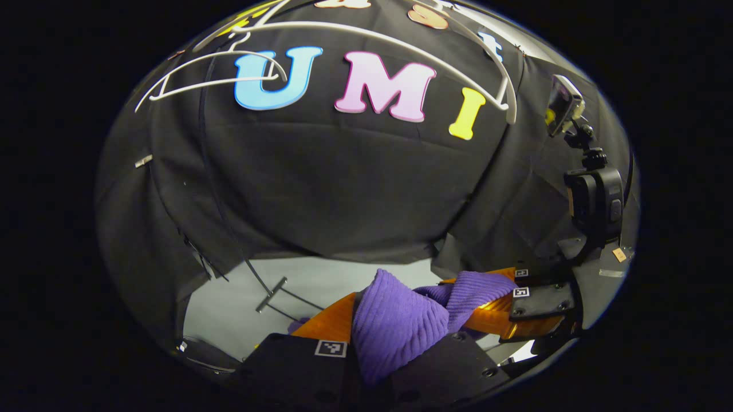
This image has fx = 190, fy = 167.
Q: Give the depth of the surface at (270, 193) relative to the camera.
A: 63.4 cm
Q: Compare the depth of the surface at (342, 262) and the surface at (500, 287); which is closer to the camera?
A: The surface at (500, 287)
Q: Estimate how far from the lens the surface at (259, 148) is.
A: 52.6 cm
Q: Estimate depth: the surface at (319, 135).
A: 54.2 cm
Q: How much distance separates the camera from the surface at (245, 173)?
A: 57.0 cm
